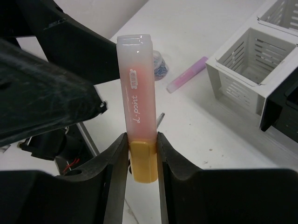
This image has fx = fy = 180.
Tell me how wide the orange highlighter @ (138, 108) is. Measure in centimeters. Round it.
about 2 cm
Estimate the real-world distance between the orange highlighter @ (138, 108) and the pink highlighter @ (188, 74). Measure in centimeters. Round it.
about 34 cm
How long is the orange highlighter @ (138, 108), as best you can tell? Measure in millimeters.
about 110 mm
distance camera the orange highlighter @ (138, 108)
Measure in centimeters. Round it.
about 13 cm
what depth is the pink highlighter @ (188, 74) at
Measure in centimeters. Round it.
about 44 cm
